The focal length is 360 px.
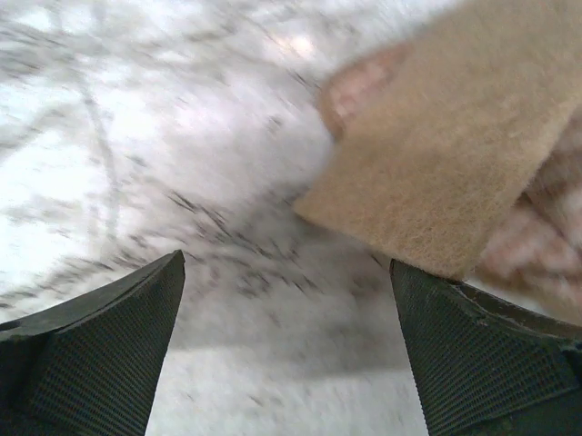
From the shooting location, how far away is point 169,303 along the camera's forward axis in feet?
0.43

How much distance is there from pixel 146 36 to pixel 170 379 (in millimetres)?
208

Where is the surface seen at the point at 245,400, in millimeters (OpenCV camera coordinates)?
(-22, 83, 164)

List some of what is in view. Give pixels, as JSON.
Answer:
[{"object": "cardboard", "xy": [473, 154]}]

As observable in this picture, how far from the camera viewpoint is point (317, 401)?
163 millimetres

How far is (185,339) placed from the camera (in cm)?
17.2

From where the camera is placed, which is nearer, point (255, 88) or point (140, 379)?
point (140, 379)

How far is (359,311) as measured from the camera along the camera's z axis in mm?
174

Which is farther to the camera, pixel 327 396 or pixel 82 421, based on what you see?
pixel 327 396

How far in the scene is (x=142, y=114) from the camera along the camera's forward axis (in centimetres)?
21.2

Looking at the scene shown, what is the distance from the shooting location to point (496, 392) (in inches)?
2.91

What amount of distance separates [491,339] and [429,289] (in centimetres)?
3.3

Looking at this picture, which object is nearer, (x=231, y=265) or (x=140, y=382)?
(x=140, y=382)

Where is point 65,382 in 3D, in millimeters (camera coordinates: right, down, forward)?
(-46, 33, 70)

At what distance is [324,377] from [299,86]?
6.37 inches

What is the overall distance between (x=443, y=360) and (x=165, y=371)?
0.13 metres

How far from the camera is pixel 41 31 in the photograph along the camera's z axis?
0.23 meters

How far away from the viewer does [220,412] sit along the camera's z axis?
162 millimetres
